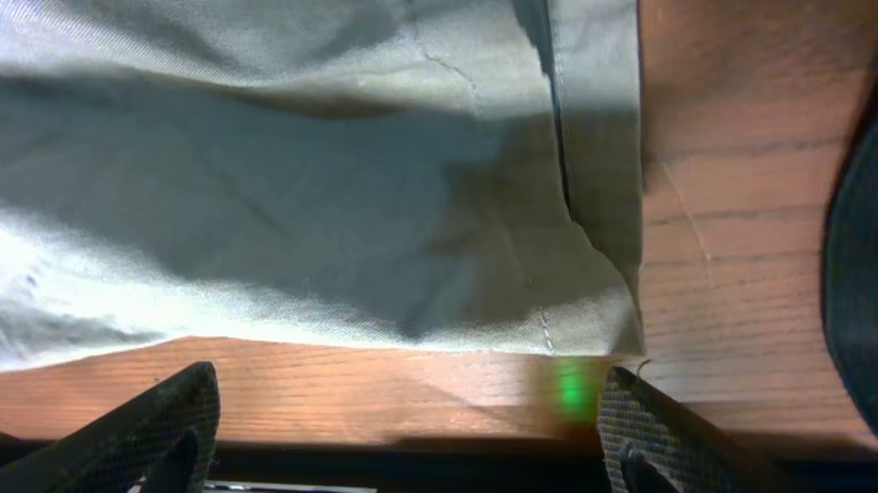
Gripper aimed at the cloth @ column 270, row 152, within 3.2 cm? Answer yes or no.

no

What advance is still needed to bring the fingertips level with the cloth @ column 270, row 152? Roughly is fine.

about 6 cm

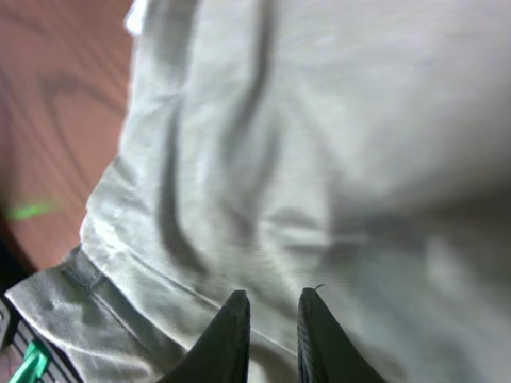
What advance is still needed to bring the fingertips level with the cloth @ column 368, row 153? Roughly is fine.

about 6 cm

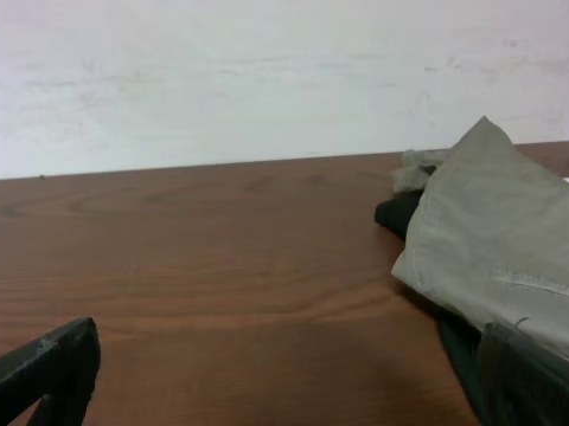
What advance is still needed to bring the fingertips level with the cloth @ column 532, row 250? Roughly is fine.

about 18 cm

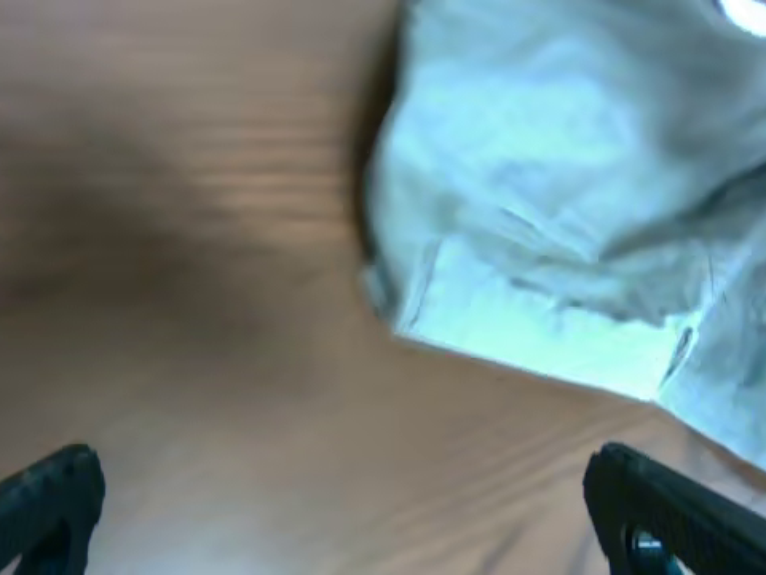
What advance is still needed to bring the fingertips level with the cloth @ column 610, row 173? Roughly is fine.

about 29 cm

